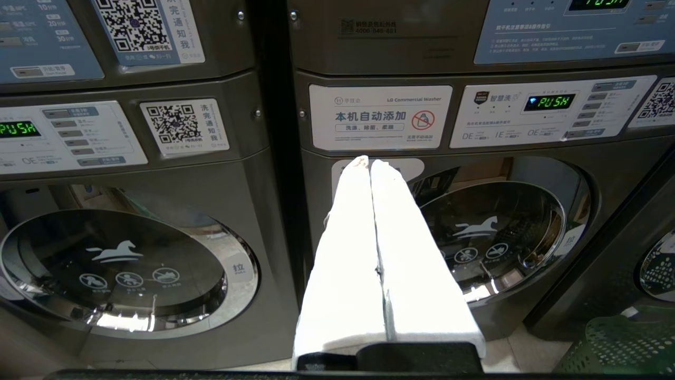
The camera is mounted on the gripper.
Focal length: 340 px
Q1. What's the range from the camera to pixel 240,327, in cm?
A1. 95.4

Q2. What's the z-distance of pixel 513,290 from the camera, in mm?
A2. 918

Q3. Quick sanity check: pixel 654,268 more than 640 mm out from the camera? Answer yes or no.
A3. Yes.

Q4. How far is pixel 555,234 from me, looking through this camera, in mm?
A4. 781

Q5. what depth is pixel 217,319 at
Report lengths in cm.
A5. 88.6

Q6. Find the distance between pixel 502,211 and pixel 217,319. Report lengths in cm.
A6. 73.4

